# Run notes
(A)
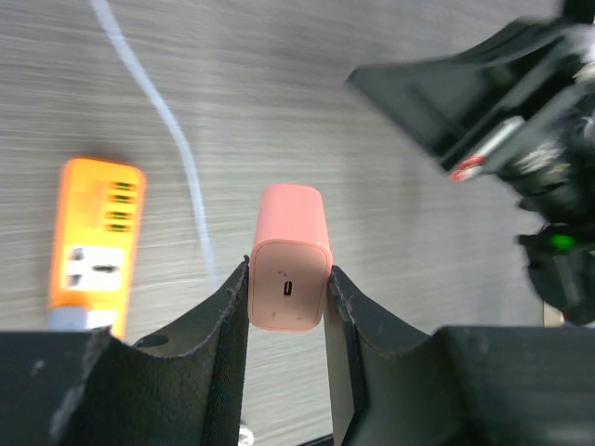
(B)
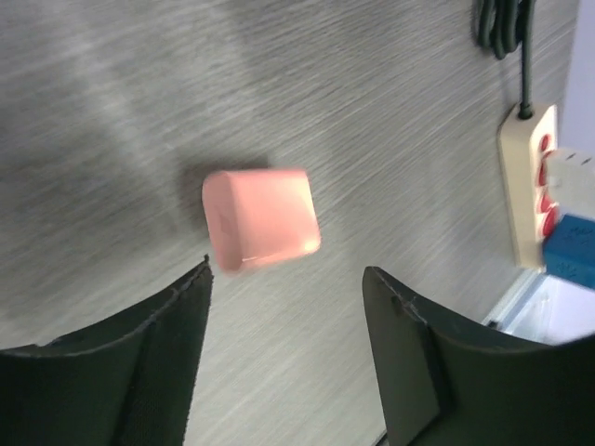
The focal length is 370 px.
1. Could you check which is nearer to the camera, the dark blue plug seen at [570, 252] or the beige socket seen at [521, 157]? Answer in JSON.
{"value": "beige socket"}
